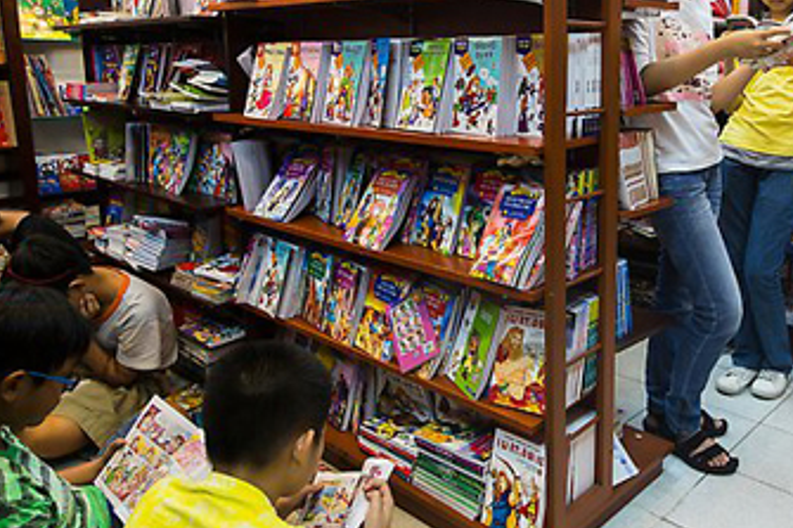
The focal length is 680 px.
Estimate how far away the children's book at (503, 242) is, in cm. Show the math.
Opposite edges: (534, 184), (501, 285)
Physical span ≈ 28.0 cm
Apparent span = √((534 - 501)² + (285 - 184)²) = 106 px
Distance = focal length × physical span / apparent span = 680 × 28.0 / 106 = 179.6 cm
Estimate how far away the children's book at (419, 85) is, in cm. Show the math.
Opposite edges: (428, 40), (415, 131)
Physical span ≈ 27.2 cm
Apparent span = √((428 - 415)² + (131 - 40)²) = 92 px
Distance = focal length × physical span / apparent span = 680 × 27.2 / 92 = 201.0 cm
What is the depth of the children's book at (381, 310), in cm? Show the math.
Opposite edges: (392, 273), (371, 357)
Physical span ≈ 28.0 cm
Apparent span = √((392 - 371)² + (357 - 273)²) = 87 px
Distance = focal length × physical span / apparent span = 680 × 28.0 / 87 = 218.9 cm
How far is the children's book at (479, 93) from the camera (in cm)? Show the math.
Opposite edges: (478, 37), (472, 135)
Physical span ≈ 27.2 cm
Apparent span = √((478 - 472)² + (135 - 37)²) = 98 px
Distance = focal length × physical span / apparent span = 680 × 27.2 / 98 = 188.7 cm
